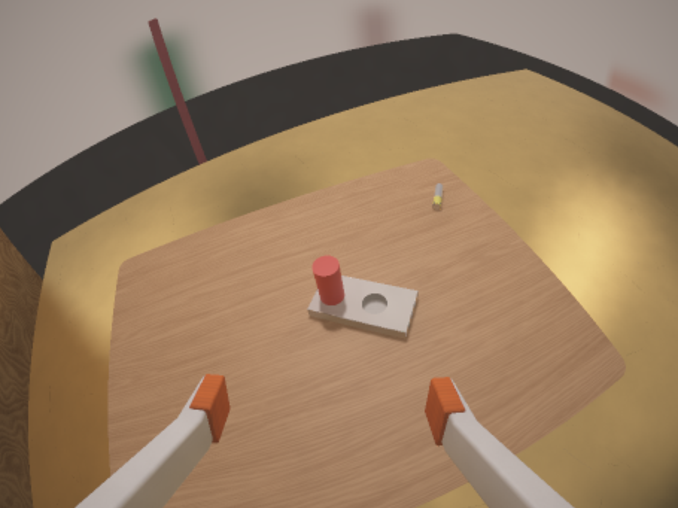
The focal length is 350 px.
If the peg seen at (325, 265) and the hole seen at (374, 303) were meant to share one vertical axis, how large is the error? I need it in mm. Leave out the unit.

42

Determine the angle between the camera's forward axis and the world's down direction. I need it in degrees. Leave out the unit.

44

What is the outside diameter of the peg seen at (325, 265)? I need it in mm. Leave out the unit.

24

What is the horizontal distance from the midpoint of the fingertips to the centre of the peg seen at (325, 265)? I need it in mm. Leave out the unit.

152

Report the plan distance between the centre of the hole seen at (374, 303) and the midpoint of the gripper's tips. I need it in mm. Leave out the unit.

140

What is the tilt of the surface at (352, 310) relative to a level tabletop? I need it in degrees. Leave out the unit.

1

